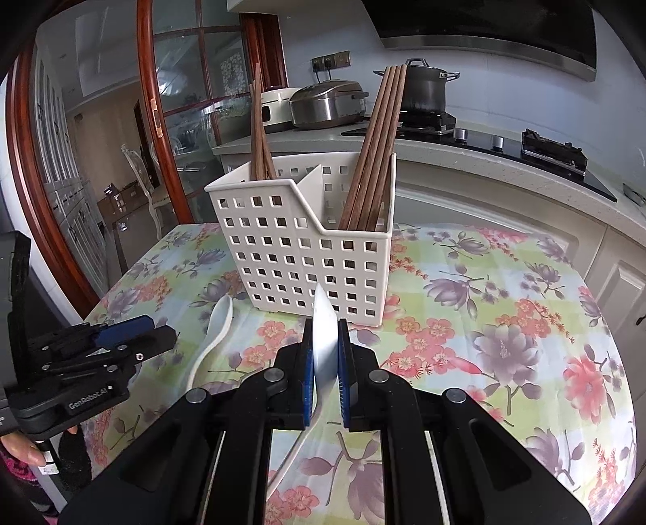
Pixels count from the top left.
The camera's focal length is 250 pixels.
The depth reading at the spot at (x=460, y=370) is 18.3 centimeters.
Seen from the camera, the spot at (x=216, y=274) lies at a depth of 33.7 centimeters.
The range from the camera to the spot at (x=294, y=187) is 16.0 centimeters.
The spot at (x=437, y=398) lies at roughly 7.1 centimeters from the camera.
